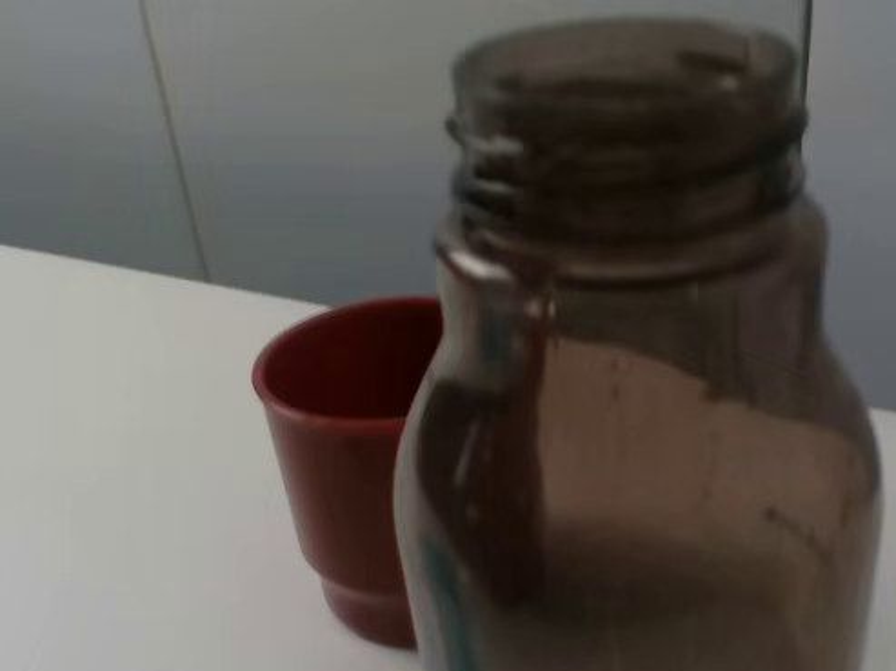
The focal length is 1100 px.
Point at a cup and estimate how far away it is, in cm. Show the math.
Position in the image: (337, 380)
Endpoints: (325, 598), (351, 306)
Apparent span = √((351 − 325)² + (598 − 306)²) = 293 px
Actual span ≈ 9.5 cm
Distance from the camera = focal length × actual span / apparent span = 1100 × 9.5 / 293 = 35.7 cm
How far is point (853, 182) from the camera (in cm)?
52.6
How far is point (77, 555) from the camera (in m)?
0.408
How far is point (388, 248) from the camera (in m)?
0.688
